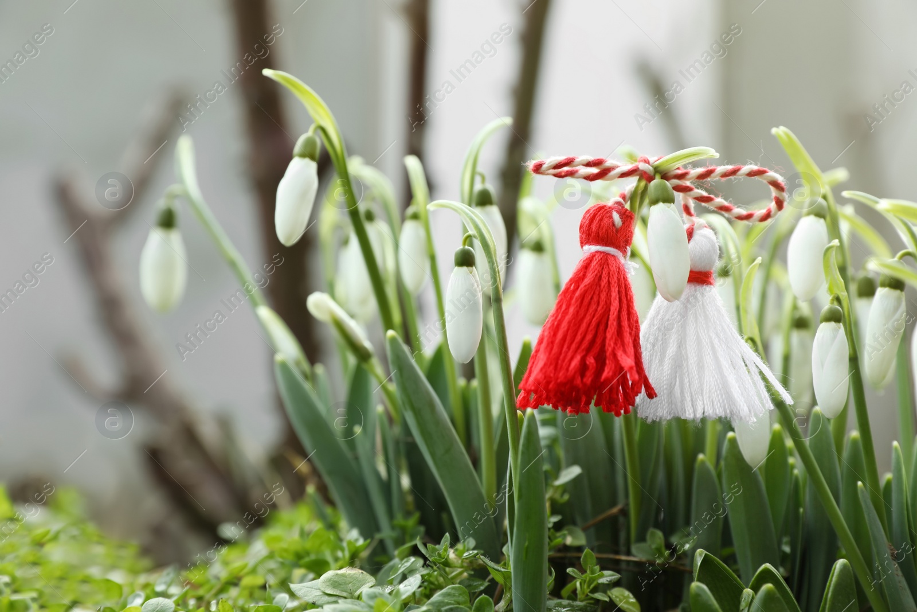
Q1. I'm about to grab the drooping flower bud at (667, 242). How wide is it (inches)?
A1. Probably around 0.3 in.

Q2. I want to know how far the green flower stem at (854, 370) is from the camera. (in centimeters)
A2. The depth is 17.0 cm.

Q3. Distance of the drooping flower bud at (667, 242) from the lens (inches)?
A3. It's roughly 5.6 in from the lens.

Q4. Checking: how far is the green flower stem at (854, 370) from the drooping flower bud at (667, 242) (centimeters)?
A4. About 6.1 cm.

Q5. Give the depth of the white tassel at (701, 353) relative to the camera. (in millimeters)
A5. Somewhere near 152 mm.

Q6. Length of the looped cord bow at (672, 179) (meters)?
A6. It's about 0.051 m long.

